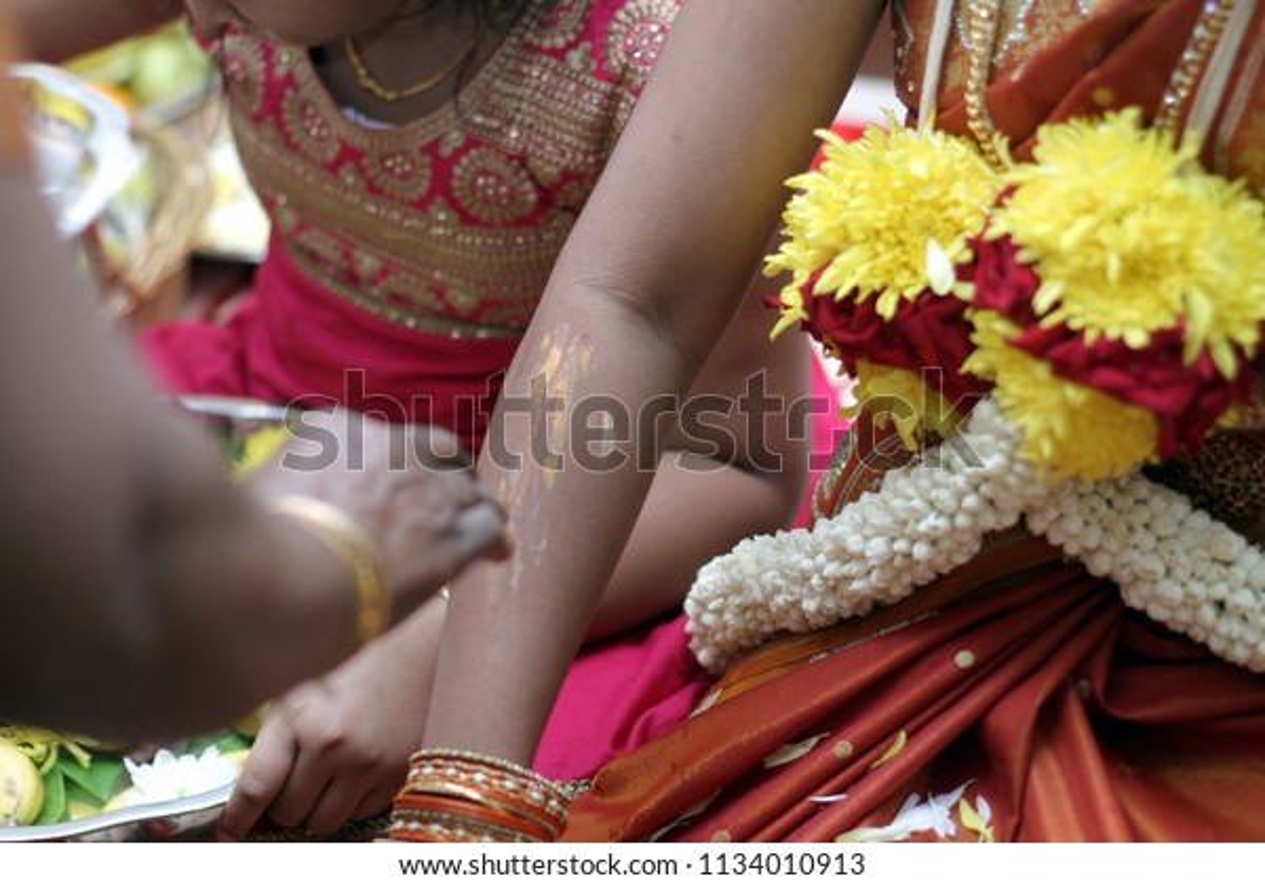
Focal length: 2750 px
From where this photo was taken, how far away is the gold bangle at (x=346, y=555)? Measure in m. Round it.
1.2 metres
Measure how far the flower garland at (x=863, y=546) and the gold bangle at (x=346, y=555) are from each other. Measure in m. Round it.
0.3 metres
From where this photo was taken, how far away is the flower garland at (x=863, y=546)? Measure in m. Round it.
1.4 metres
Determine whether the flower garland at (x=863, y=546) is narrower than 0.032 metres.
no
